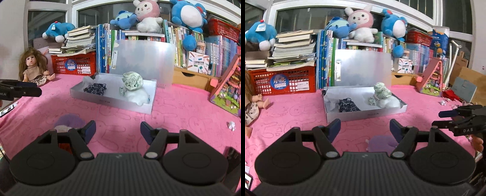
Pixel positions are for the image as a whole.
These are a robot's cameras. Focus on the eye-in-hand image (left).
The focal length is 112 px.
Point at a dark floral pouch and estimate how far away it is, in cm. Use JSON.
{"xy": [95, 89], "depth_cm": 40.8}
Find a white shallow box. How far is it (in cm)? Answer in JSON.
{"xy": [111, 103], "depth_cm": 35.1}
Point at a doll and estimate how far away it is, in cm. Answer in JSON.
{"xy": [32, 67], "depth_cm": 48.8}
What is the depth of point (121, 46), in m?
0.55
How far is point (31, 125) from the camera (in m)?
0.26
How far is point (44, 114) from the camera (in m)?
0.31
